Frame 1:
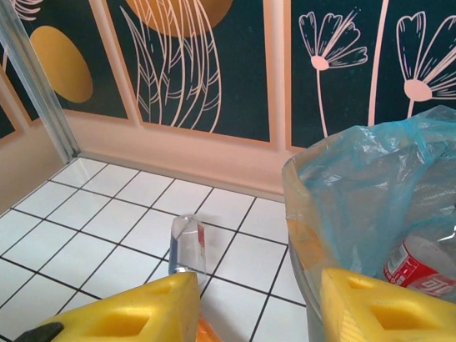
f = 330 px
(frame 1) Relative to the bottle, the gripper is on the left.
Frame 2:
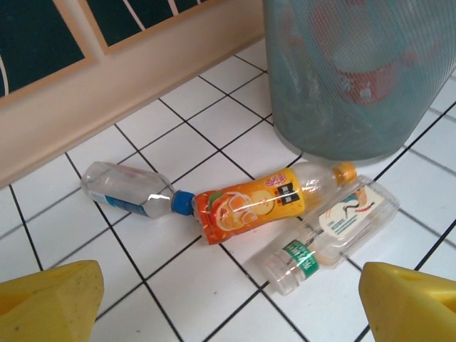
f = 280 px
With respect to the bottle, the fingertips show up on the right side of the frame.
